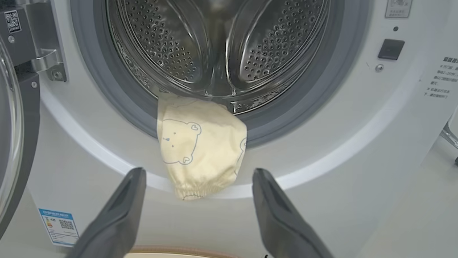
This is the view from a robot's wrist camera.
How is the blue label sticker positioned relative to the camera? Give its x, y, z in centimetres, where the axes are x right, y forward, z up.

(-25.5, 51.1, -15.8)

